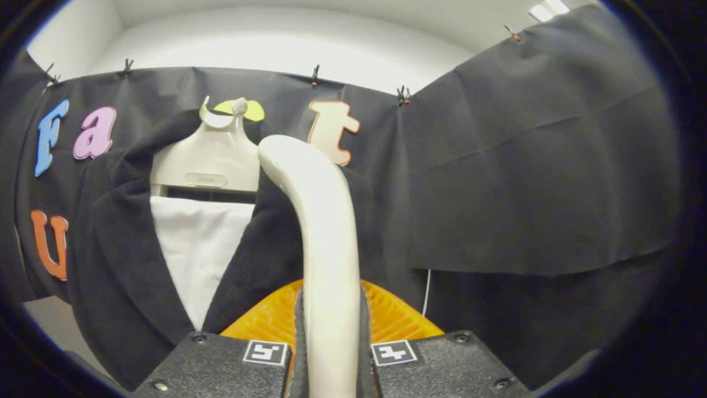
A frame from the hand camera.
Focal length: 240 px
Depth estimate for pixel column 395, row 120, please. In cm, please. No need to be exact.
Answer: approximately 99 centimetres
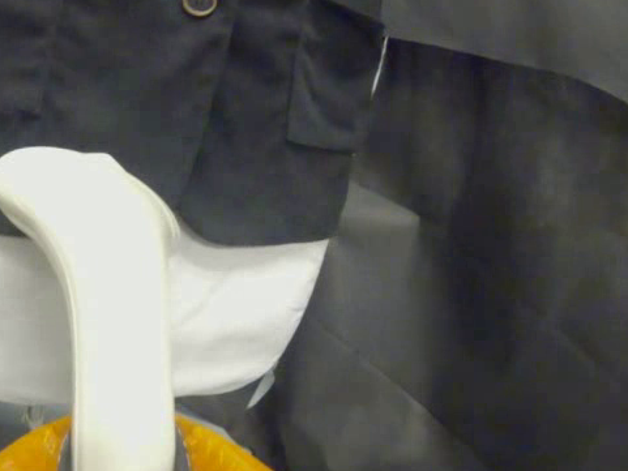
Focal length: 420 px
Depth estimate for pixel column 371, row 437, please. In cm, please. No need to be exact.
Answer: approximately 105 centimetres
